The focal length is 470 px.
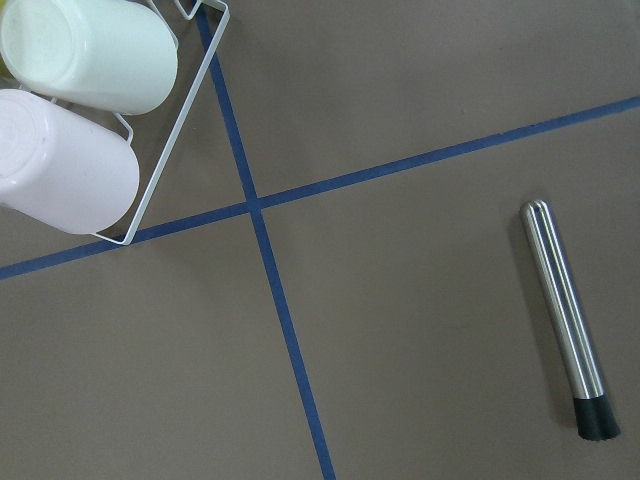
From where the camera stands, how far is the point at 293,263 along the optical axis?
404mm

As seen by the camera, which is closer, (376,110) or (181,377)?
(181,377)

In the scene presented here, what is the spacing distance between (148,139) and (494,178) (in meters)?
0.31

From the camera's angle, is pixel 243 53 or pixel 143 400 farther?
pixel 243 53

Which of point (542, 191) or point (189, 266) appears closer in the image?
point (189, 266)

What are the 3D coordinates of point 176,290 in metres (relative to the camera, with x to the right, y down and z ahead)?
(-0.122, 0.041, 0.396)

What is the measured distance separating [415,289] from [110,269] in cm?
26.2

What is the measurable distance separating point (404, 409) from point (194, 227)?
0.786 ft

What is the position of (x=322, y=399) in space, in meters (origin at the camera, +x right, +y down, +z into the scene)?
(0.002, 0.134, 0.397)

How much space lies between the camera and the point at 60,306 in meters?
0.39

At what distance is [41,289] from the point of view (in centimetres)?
38.8

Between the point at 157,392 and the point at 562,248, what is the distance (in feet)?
1.23

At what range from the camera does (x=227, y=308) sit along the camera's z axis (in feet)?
1.30

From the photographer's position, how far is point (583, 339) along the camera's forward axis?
39.7 cm

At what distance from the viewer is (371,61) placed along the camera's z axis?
1.386 feet

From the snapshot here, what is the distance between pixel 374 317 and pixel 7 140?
292 millimetres

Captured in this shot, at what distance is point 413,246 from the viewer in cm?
41.2

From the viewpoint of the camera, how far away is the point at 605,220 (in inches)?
16.77

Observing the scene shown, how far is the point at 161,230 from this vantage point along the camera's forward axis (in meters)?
0.40

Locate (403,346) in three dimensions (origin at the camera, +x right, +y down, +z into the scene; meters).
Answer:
(0.072, 0.090, 0.405)

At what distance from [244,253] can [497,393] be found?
25.3 cm
